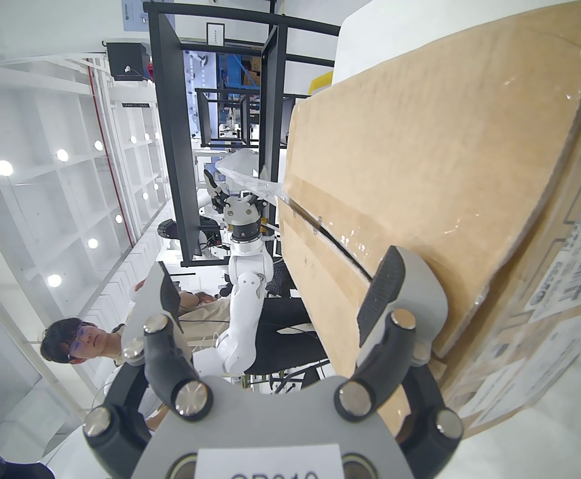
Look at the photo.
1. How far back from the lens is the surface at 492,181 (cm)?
7.1 centimeters.
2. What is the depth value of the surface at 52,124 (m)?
3.343 meters.
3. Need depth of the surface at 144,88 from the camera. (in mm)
3911 millimeters.
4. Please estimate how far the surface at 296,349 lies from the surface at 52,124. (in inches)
201.4 inches.
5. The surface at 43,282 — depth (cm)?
313.3 centimeters.
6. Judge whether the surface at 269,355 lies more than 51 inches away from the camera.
No.
